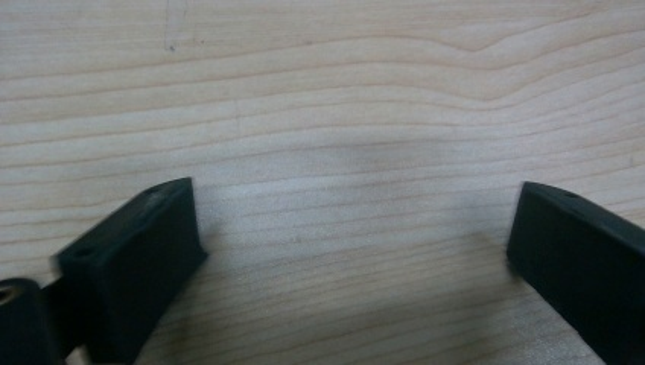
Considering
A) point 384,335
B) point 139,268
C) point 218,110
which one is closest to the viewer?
point 139,268

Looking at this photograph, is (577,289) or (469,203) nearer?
(577,289)

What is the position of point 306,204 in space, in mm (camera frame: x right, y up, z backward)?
(-5, -7, -104)

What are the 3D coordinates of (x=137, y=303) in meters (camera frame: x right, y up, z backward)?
(-0.036, -0.024, -0.064)

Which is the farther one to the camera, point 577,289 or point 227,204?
point 227,204

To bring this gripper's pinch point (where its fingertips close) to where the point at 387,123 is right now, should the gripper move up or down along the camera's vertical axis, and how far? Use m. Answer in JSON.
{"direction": "up", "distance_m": 0.028}

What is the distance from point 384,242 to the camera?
9.9 cm

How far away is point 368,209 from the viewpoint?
0.103 meters

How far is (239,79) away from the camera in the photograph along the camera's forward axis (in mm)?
125

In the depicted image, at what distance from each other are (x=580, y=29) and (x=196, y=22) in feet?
0.529

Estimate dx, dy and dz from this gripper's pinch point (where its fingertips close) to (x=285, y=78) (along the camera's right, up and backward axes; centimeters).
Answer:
(-2.4, 4.7, -1.2)

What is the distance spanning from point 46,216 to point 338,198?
0.090m

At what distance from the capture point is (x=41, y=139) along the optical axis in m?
0.113

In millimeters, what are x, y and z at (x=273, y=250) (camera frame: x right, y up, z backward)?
(-15, -20, -98)

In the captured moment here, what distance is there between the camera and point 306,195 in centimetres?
10.5

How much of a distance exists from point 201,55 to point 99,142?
0.162ft

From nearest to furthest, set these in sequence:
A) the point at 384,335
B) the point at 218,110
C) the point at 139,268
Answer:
the point at 139,268 < the point at 384,335 < the point at 218,110

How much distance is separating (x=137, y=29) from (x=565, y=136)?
17.0 cm

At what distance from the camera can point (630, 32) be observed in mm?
137

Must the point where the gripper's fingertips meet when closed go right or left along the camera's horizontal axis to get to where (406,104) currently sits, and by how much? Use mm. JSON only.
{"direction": "right", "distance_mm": 21}

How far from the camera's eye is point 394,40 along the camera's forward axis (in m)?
0.135

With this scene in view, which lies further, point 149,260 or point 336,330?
point 336,330

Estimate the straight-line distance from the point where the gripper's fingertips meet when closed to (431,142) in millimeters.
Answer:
35

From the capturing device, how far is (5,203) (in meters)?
0.103

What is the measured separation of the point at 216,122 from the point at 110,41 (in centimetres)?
6.3

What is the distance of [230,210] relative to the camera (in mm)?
103

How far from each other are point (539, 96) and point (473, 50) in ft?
0.100
